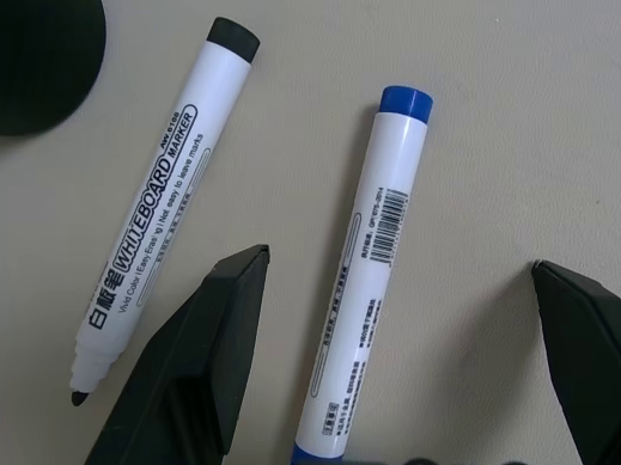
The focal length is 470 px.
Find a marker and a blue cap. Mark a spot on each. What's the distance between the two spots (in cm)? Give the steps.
Marker: at (219, 73), depth ≈ 13.4 cm
Blue cap: at (407, 101), depth ≈ 12.7 cm
Gap across the image ≈ 5.4 cm
Depth gap = 13.4 − 12.7 = 0.7 cm
Straight-line distance = √(gap across the image² + depth gap²) = √(5.4² + 0.7²) = 5.4 cm
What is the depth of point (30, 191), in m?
0.155
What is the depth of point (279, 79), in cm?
14.5
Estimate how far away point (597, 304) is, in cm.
9.7
